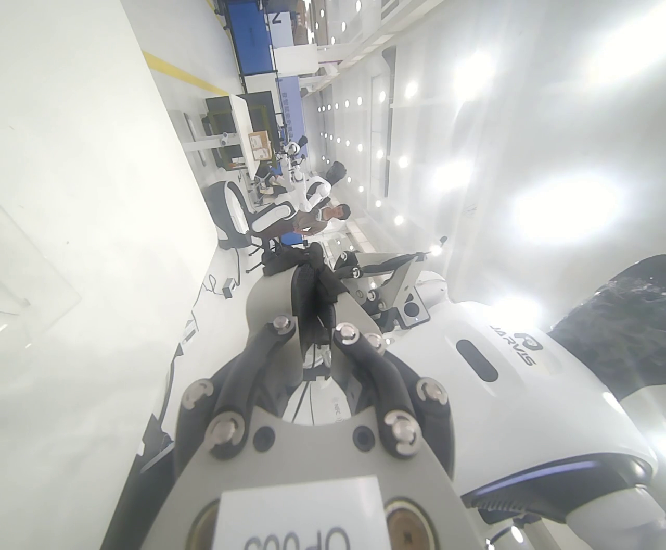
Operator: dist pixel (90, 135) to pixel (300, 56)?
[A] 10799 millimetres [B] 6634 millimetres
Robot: [B] 6634 millimetres
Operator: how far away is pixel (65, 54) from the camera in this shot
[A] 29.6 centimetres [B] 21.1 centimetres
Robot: [A] 29.6 centimetres
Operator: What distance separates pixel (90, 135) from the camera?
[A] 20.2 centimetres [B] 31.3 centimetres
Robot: [B] 31.3 centimetres
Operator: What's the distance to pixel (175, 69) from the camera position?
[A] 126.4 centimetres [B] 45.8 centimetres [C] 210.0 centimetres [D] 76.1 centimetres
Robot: [C] 210.0 centimetres
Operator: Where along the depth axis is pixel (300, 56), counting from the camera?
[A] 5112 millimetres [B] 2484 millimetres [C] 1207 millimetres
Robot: [A] 5112 millimetres
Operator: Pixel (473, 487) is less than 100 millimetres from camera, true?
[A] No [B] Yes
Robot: [A] No
